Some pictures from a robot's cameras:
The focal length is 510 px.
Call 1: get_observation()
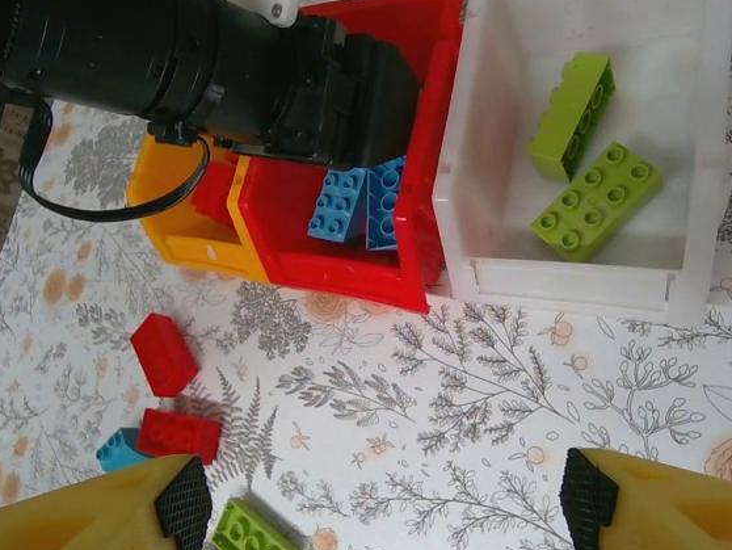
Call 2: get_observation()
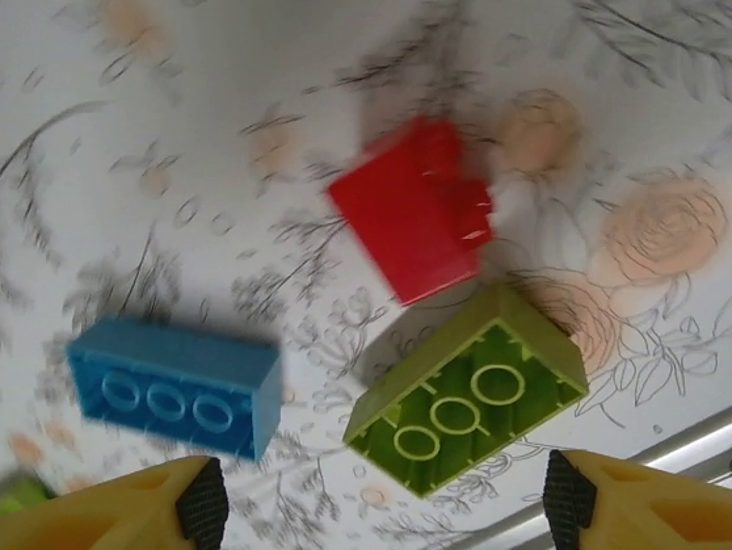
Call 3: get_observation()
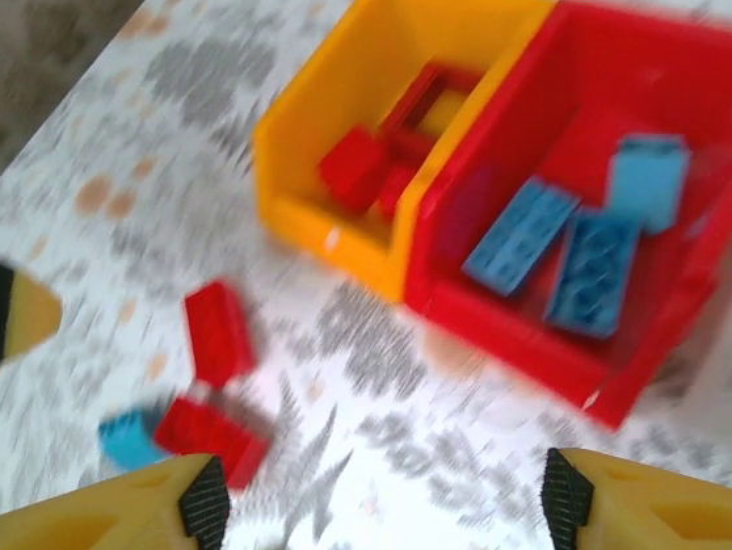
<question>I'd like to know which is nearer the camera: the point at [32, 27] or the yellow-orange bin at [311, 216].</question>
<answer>the yellow-orange bin at [311, 216]</answer>
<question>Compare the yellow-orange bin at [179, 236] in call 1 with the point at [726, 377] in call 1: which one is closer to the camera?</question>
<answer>the point at [726, 377] in call 1</answer>
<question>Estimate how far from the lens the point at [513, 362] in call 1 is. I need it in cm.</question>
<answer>about 28.9 cm</answer>
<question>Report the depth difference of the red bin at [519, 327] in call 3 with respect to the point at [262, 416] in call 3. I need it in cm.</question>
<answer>about -7.8 cm</answer>
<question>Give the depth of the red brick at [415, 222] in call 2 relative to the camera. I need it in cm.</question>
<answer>about 10.3 cm</answer>
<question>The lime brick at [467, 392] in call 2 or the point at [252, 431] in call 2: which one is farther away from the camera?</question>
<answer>the point at [252, 431] in call 2</answer>
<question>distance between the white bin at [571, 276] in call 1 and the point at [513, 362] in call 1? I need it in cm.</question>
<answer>about 6.9 cm</answer>
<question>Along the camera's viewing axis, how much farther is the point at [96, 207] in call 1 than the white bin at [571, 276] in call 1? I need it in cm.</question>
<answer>about 30.7 cm</answer>
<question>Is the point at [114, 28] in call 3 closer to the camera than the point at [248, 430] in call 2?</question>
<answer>no</answer>
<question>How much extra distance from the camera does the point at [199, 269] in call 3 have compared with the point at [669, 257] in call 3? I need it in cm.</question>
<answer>about 11.9 cm</answer>
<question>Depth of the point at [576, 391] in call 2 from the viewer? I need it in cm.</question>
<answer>about 12.4 cm</answer>
